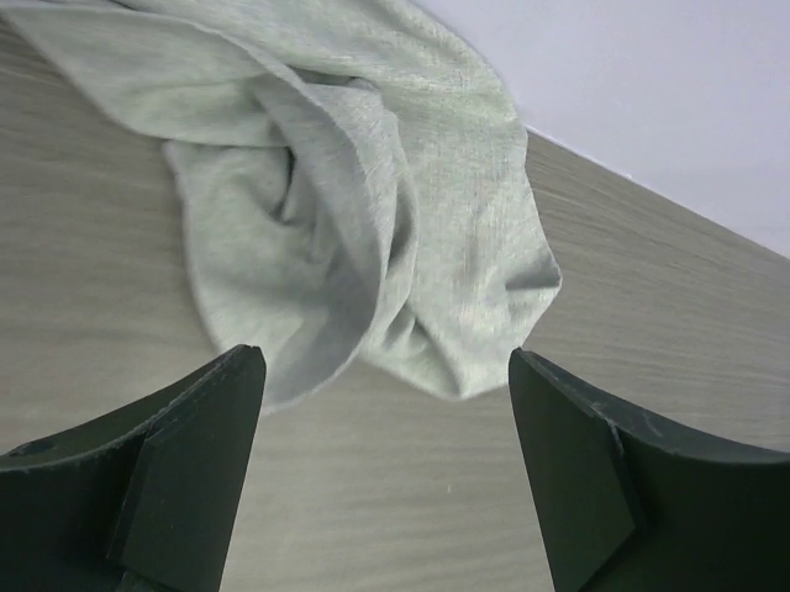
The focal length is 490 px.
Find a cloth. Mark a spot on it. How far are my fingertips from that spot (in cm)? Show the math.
Where the fingertips would meet: pixel (385, 358), depth ≈ 14.9 cm
Cloth: pixel (347, 147), depth ≈ 21.1 cm
Forward = object depth - fingertip depth = 21.1 - 14.9 = 6.2 cm
Right of the fingertips ≈ -1.8 cm
Down from the fingertips ≈ -8.4 cm
Straight-line distance = sqrt(forward^2 + right^2 + down^2) = sqrt(6.2^2 + (-1.8)^2 + (-8.4)^2) = 10.6 cm
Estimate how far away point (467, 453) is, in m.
0.342
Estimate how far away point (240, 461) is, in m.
0.125
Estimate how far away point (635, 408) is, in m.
0.094
